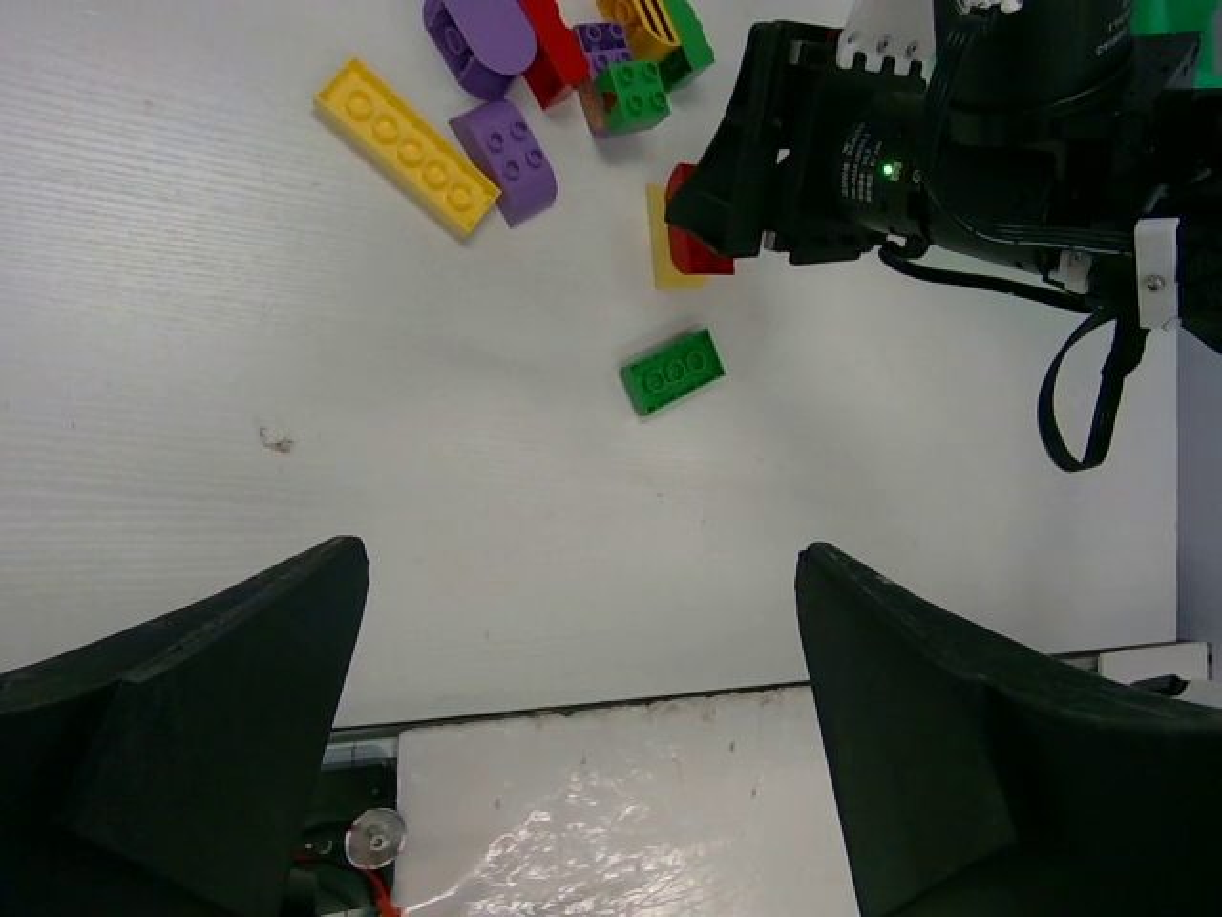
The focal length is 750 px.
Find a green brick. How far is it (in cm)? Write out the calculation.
Position in the image: (673, 369)
Opposite edges: (658, 346), (684, 394)
Size in the image = √((684 - 658)² + (394 - 346)²) = 55 px
Real size ≈ 3.3 cm
Depth = focal length × real size / size in the image = 750 × 3.3 / 55 = 45.0 cm
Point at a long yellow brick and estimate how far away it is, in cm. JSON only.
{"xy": [405, 146], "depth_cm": 37.5}
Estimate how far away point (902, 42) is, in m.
0.29
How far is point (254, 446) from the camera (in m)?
0.35
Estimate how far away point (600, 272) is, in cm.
43.4
